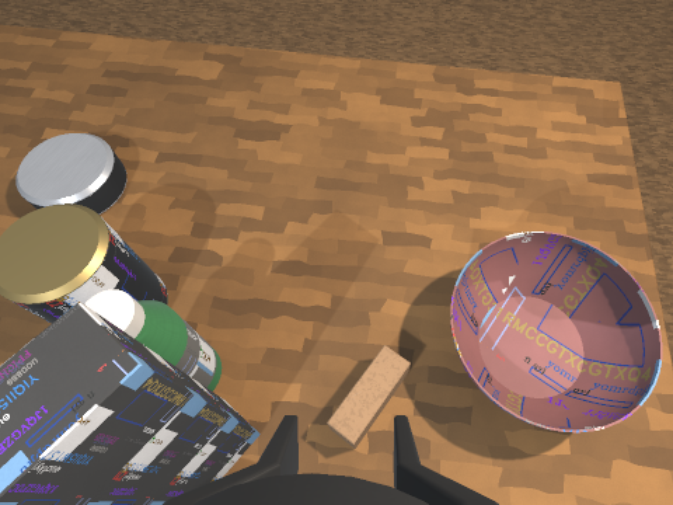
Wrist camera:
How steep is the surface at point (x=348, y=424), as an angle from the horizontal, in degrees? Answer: 0
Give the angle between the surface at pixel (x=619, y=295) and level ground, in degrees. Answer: 67
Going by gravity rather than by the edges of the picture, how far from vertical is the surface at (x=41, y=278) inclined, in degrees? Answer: 90
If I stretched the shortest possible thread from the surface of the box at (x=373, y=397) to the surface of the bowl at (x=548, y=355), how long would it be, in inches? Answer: 1.4
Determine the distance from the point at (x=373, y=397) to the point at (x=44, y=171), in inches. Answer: 14.1
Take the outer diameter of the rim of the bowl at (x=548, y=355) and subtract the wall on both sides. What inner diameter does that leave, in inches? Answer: 5.8
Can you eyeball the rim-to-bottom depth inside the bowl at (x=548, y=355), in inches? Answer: 2.2
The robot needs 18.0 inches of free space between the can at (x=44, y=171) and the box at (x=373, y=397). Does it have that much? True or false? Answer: False
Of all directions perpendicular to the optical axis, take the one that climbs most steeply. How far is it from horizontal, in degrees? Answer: 28
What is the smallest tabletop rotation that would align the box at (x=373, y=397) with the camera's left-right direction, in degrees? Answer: 51
